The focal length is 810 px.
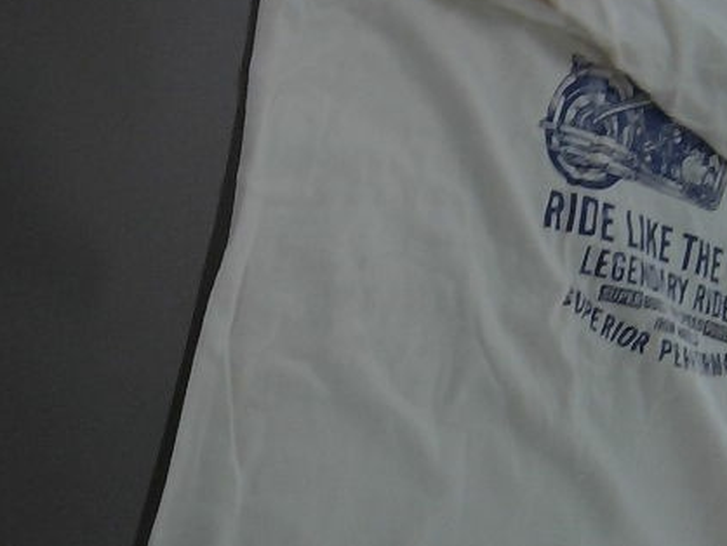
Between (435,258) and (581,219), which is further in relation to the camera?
(581,219)

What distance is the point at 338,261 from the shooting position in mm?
284

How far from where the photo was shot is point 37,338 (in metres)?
0.24

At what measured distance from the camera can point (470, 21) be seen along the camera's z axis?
1.030 feet

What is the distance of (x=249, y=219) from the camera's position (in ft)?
0.88

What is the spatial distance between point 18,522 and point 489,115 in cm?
21.9

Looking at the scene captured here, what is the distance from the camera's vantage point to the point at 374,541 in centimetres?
29.4

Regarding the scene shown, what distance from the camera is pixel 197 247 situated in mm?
263

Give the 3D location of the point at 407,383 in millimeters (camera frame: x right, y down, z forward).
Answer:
(16, 39, 294)

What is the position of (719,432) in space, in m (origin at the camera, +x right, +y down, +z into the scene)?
(0.160, 0.071, 0.381)

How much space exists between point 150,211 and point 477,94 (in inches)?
5.40

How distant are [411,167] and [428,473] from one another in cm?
11.2

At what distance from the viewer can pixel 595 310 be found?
1.136 ft

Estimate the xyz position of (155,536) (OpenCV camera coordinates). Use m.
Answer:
(-0.066, 0.083, 0.257)

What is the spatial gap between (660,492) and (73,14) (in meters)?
0.30

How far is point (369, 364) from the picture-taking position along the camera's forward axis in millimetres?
288

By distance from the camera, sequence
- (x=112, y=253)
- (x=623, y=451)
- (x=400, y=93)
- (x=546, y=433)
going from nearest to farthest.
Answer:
(x=112, y=253) < (x=400, y=93) < (x=546, y=433) < (x=623, y=451)

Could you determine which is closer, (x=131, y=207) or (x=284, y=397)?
(x=131, y=207)

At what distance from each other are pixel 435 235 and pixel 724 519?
0.20 metres

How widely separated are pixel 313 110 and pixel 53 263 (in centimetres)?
10.2

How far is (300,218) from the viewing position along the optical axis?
27.7cm

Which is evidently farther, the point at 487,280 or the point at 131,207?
the point at 487,280

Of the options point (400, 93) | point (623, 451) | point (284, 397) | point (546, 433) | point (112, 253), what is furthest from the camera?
point (623, 451)
